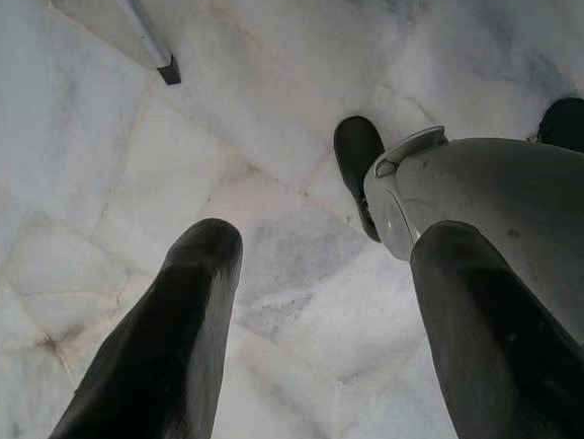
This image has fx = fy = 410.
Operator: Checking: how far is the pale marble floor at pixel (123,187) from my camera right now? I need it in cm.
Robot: roughly 62.9 centimetres
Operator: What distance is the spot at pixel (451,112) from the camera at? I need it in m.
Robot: roughly 0.582 metres
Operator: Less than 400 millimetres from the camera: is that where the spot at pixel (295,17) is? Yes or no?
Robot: no
